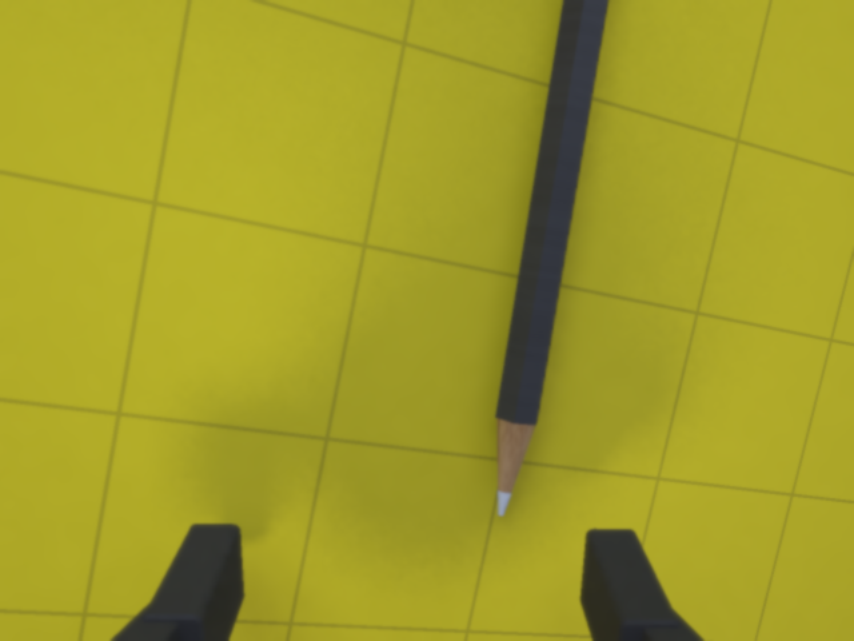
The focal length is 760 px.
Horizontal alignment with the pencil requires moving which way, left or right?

Right.

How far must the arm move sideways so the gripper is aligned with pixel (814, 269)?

Right: 95 mm.

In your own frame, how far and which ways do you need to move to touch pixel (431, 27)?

Right: 4 mm, up: 93 mm, forward: 39 mm.

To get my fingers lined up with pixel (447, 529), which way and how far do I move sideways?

Right: 7 mm.

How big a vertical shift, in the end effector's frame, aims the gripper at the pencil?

Up: 54 mm.

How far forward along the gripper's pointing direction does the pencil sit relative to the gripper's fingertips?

31 mm.

